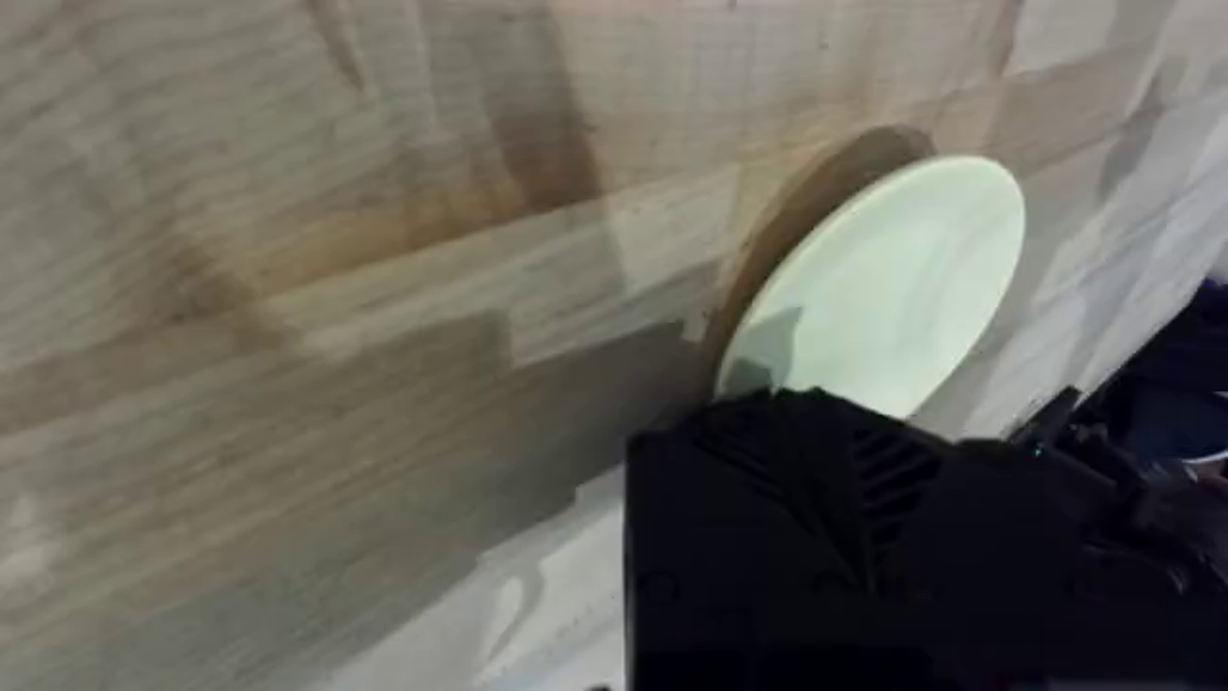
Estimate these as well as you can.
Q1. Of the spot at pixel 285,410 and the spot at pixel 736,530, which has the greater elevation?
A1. It's the spot at pixel 736,530.

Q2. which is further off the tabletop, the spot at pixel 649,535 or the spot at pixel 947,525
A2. It's the spot at pixel 947,525.

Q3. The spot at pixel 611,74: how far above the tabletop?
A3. It's 0.0 centimetres up.

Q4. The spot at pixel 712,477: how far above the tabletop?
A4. It's 4.6 centimetres up.

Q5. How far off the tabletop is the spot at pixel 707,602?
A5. Its height is 6.4 centimetres.

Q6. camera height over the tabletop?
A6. The camera is at 9.8 centimetres.

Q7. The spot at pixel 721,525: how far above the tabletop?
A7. Its height is 5.5 centimetres.

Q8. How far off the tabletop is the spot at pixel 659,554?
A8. Its height is 5.3 centimetres.

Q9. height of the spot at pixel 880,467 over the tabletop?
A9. Its height is 6.2 centimetres.

